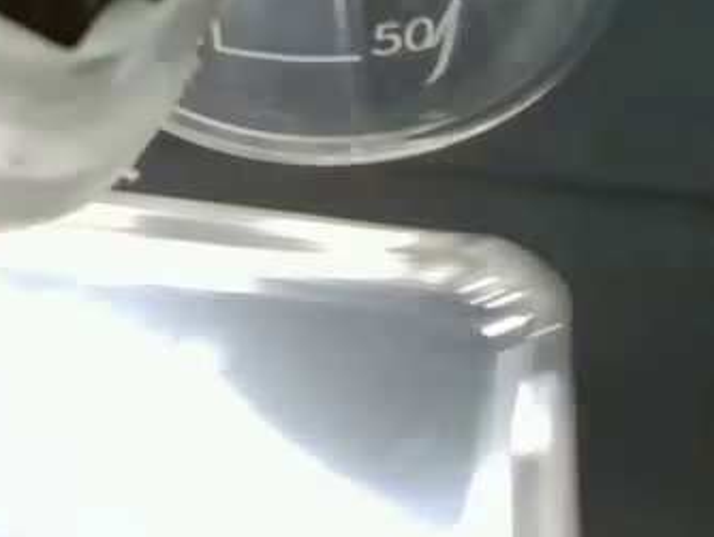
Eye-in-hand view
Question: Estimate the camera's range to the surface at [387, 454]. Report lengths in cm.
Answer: 28.0 centimeters from the camera.

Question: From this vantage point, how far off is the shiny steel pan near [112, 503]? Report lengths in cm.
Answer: Approximately 26.8 centimeters.

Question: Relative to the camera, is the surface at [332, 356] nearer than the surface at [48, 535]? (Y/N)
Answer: N

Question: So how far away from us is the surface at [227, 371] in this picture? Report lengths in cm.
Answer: Somewhere near 29.7 centimeters.

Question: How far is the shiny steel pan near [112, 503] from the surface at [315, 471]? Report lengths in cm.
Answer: That's roughly 4.3 centimeters.

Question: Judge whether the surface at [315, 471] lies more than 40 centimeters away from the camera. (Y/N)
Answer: N

